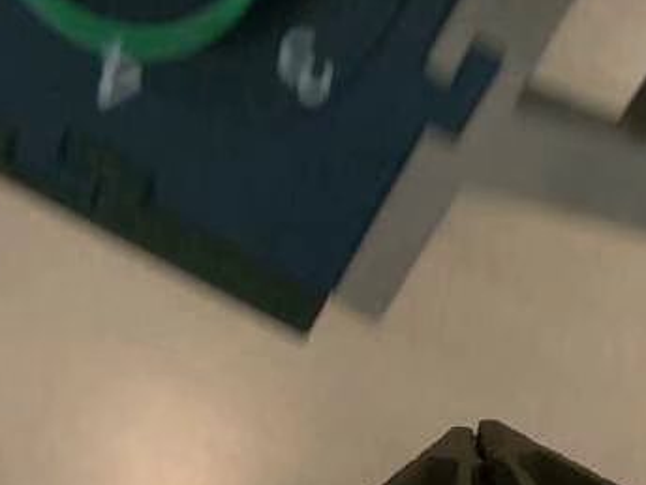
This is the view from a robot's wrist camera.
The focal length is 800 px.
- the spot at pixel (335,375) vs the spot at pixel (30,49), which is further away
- The spot at pixel (335,375).
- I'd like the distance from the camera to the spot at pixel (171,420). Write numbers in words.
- Twenty-seven centimetres.
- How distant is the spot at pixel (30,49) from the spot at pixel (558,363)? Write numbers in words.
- Seventeen centimetres.
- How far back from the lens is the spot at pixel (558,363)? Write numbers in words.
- Twenty-four centimetres.
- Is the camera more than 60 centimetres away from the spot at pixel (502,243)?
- Nope.
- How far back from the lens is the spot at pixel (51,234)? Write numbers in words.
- Twenty-six centimetres.
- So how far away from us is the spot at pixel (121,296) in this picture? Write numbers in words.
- Twenty-six centimetres.
